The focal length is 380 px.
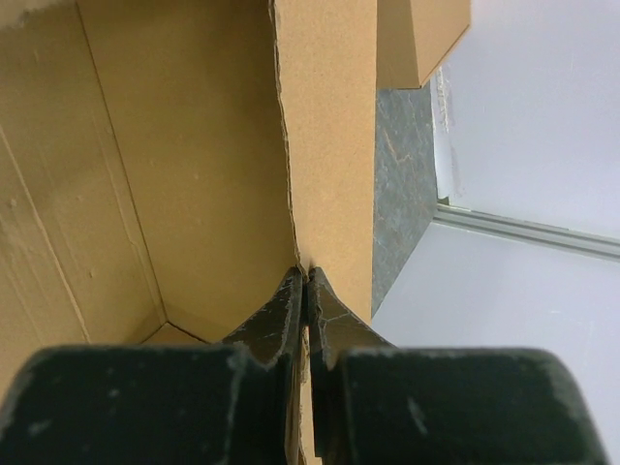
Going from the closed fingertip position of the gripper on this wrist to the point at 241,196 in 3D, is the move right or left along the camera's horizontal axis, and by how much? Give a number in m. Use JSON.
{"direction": "left", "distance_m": 0.033}

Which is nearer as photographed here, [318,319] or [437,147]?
[318,319]

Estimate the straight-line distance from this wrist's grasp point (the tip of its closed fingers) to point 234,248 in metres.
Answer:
0.078

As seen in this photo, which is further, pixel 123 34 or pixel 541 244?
pixel 541 244

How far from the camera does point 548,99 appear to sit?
0.560m

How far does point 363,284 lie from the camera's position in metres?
0.180

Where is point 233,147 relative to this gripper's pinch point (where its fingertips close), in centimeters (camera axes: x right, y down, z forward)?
(-3.5, -5.9, 3.4)

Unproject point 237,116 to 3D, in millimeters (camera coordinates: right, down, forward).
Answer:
(-33, -54, 173)

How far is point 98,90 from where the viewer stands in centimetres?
23.4

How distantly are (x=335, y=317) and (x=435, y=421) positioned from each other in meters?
0.064

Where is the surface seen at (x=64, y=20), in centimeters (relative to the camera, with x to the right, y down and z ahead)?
(-13.6, -11.8, 20.7)

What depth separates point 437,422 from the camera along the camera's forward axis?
31 millimetres

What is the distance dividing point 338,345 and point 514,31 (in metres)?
0.606

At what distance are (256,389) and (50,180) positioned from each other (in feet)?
0.801

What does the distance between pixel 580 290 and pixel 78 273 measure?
0.724 meters

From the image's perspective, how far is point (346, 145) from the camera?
142 mm

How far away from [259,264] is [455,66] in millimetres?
549

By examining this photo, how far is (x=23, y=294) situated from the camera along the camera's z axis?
22.6 centimetres

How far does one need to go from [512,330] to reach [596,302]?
142 mm

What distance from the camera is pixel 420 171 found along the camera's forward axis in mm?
677

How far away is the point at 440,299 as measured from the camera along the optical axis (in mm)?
689

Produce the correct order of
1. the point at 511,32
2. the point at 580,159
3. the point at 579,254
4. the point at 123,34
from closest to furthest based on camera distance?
the point at 123,34 → the point at 511,32 → the point at 580,159 → the point at 579,254

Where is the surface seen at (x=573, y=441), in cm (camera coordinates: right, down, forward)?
(2.1, 1.7, 3.0)

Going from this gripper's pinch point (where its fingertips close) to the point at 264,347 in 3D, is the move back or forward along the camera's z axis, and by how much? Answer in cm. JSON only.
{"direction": "back", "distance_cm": 7.5}

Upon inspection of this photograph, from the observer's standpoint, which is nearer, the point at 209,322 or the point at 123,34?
the point at 123,34

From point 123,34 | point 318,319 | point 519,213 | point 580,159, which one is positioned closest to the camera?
point 318,319

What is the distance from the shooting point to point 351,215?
6.15 inches
